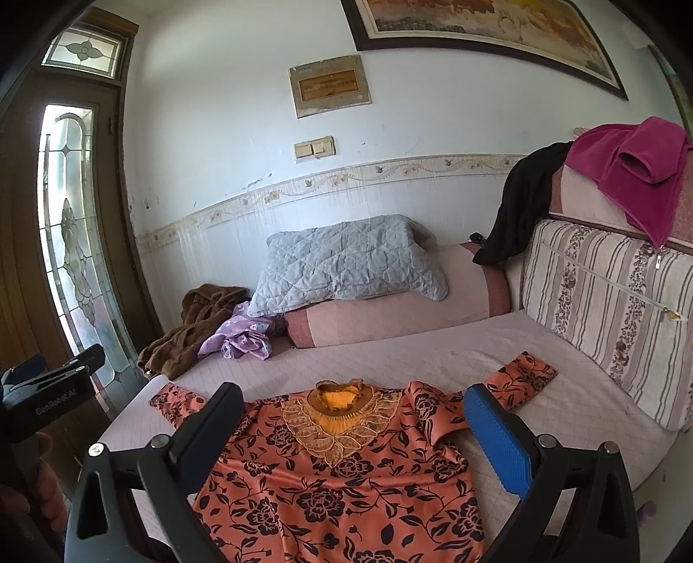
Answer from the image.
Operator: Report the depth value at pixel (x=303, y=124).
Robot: 93.9 centimeters
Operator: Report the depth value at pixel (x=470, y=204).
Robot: 101.9 centimeters
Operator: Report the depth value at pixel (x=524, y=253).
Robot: 75.6 centimeters
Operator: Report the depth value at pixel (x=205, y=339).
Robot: 87.2 centimeters
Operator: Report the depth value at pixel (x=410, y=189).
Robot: 101.7 centimeters
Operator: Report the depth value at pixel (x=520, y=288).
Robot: 81.3 centimeters
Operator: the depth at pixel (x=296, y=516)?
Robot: 29.8 centimeters
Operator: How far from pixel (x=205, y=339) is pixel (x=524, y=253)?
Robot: 116.7 centimeters
